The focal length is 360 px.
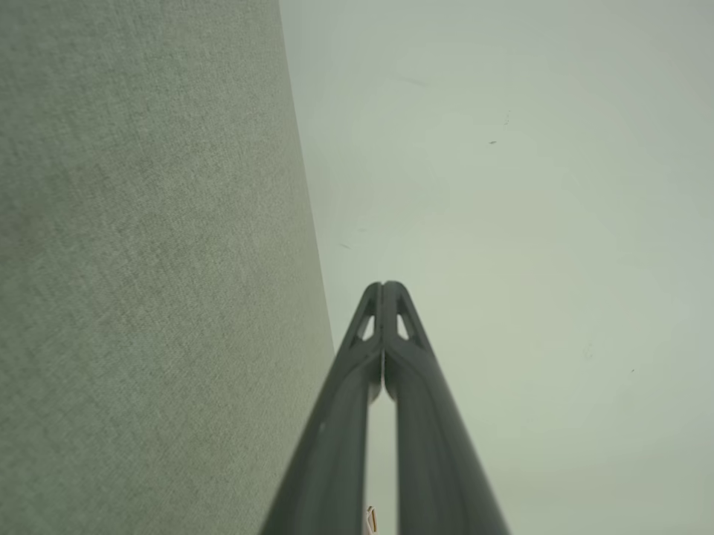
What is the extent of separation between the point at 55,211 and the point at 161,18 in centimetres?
13.8

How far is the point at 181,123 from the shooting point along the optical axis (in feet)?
0.748

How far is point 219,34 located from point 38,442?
0.286 meters

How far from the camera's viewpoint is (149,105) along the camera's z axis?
0.199m

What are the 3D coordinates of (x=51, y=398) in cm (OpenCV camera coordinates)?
(-12.1, 5.2, 14.1)

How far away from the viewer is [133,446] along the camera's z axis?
0.586 feet

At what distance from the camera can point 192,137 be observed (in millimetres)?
237

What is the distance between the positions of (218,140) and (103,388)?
0.175 metres

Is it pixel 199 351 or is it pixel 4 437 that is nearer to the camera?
pixel 4 437

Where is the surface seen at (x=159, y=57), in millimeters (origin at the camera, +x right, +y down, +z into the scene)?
(-112, -119, 209)

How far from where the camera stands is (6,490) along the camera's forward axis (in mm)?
122

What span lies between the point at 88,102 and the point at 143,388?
0.139 metres

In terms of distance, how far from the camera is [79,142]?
0.157m

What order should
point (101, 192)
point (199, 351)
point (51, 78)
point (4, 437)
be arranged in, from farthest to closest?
point (199, 351), point (101, 192), point (51, 78), point (4, 437)

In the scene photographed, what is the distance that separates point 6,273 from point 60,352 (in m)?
0.037

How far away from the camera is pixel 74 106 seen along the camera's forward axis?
0.154 meters

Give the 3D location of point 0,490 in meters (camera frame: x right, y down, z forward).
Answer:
(-0.126, 0.079, 0.120)

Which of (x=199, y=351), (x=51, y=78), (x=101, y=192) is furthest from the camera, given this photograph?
(x=199, y=351)

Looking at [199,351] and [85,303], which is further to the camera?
[199,351]

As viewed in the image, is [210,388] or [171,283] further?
[210,388]

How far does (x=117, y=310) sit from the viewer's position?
173 mm

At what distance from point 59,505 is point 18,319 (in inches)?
3.12

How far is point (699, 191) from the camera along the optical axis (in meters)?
0.453
